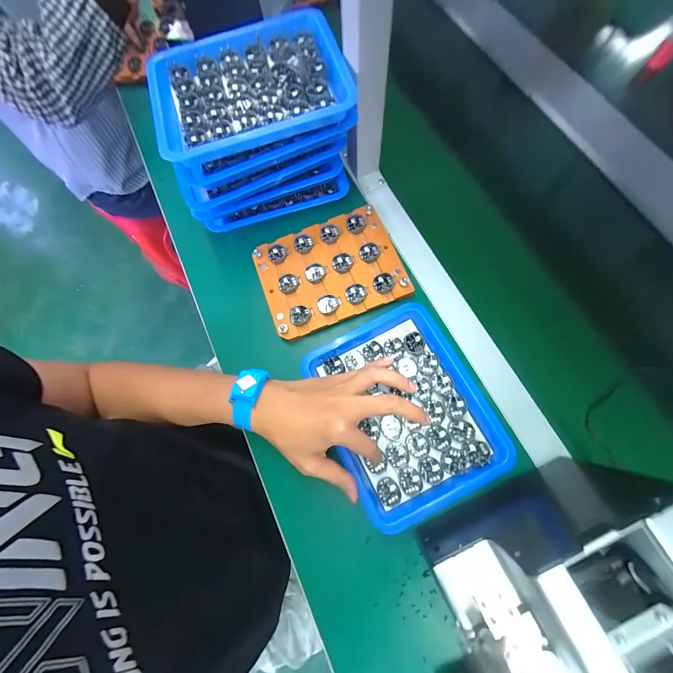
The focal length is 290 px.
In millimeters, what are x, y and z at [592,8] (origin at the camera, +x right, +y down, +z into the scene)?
(822, -1055, 929)

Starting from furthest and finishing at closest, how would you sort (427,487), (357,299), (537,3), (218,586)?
(537,3)
(357,299)
(427,487)
(218,586)

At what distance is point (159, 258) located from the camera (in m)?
1.098

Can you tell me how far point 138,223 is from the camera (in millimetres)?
933

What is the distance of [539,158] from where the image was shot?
33.76 inches

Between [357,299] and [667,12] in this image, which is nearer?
[357,299]

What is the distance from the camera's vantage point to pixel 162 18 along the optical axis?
2.080ft

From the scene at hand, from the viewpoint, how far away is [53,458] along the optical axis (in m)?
0.190

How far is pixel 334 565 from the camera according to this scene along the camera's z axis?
325 millimetres

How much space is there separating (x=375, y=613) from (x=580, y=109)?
4.050 ft

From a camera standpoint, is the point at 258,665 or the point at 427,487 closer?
the point at 427,487

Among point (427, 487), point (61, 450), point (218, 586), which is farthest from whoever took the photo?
point (427, 487)

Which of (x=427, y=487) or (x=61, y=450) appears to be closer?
(x=61, y=450)

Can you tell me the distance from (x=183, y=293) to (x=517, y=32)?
1492 millimetres

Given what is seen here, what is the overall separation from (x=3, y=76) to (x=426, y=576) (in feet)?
2.858

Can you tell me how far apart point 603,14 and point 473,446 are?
5.004 feet

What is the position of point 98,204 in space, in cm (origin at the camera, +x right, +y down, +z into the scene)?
(-67.8, -37.7, 82.3)

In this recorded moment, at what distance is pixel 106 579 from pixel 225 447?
0.188m

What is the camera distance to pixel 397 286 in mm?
383

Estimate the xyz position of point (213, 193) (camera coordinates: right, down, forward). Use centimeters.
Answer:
(-16.2, -18.8, 38.2)

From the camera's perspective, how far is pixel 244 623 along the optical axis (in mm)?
268

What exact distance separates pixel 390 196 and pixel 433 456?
0.377 metres

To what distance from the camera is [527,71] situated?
0.722 metres
